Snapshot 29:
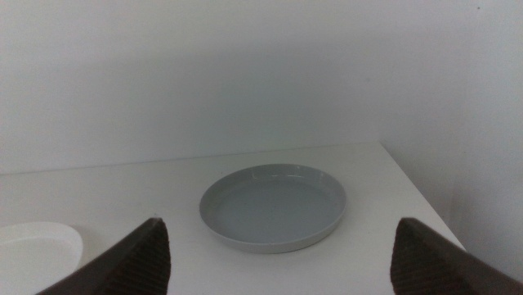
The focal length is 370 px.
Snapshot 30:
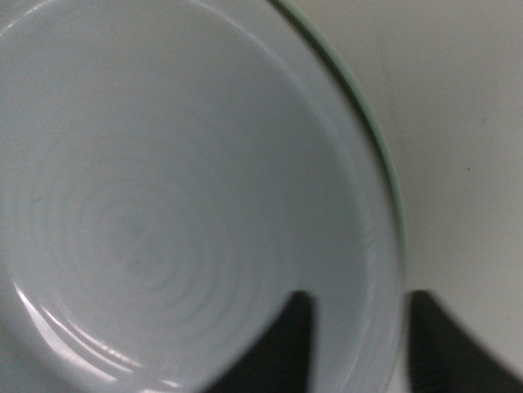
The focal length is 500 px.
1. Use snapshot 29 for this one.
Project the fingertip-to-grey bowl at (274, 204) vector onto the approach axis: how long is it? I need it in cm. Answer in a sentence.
The grey bowl at (274, 204) lies ahead of the gripper tips, along the gripper axis, by 33.6 centimeters.
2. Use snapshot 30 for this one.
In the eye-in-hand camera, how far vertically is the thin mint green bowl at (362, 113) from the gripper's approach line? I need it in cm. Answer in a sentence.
Looking through the wrist camera, the vertical separation between the gripper's forward line and the thin mint green bowl at (362, 113) is 4.0 centimeters up.
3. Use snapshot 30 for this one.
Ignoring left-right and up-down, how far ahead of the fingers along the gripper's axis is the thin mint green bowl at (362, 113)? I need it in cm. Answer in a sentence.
The fingertips would come level with the thin mint green bowl at (362, 113) after a forward move of 6.4 centimeters.
